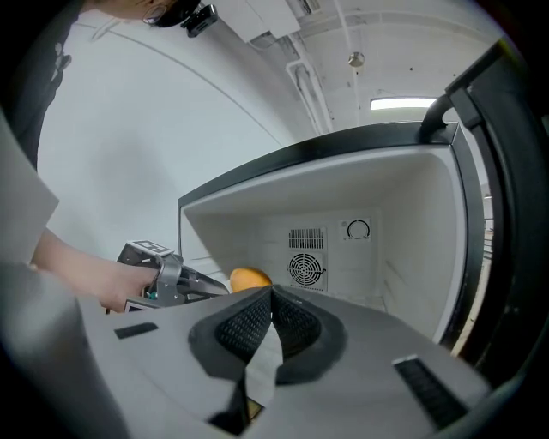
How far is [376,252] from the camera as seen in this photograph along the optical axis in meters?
0.212

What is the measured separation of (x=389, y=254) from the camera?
170mm

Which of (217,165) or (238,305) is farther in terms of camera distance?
(217,165)

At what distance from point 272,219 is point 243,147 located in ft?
2.425

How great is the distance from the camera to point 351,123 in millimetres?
2274

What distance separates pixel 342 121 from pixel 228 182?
11.115 feet

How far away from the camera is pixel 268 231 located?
352 mm

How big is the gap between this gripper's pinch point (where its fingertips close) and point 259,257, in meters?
0.268

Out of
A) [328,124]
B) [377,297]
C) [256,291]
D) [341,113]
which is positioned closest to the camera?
[256,291]

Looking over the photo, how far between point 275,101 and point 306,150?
1.959 metres

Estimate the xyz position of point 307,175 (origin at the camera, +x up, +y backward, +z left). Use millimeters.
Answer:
(35, -98, -26)

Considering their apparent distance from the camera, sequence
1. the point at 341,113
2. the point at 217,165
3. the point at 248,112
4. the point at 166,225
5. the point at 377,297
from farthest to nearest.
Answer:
the point at 341,113 > the point at 248,112 > the point at 217,165 > the point at 166,225 > the point at 377,297

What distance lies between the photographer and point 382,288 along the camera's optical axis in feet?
0.602

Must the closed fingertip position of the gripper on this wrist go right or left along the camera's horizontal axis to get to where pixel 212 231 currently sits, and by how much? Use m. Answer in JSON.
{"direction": "left", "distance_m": 0.132}

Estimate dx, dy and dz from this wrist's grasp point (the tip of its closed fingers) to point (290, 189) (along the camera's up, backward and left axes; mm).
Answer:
(84, -23, -23)

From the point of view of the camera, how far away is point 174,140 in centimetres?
43.6

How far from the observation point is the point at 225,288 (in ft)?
0.690

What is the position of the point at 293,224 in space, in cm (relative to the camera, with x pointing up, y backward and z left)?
(-1.1, -31.4, -4.8)

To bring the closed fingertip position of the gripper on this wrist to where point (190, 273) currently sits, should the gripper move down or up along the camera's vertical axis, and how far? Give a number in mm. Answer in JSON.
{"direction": "down", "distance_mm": 32}

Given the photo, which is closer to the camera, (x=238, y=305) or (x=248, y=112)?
(x=238, y=305)

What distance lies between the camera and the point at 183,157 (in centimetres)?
48.0

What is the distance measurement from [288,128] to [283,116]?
0.613 ft

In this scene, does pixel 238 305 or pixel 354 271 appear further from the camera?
pixel 354 271

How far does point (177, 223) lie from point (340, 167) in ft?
0.970

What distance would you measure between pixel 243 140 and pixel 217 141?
246 mm

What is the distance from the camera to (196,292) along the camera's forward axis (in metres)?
0.166

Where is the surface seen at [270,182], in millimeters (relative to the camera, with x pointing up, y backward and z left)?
(34, -115, 3)
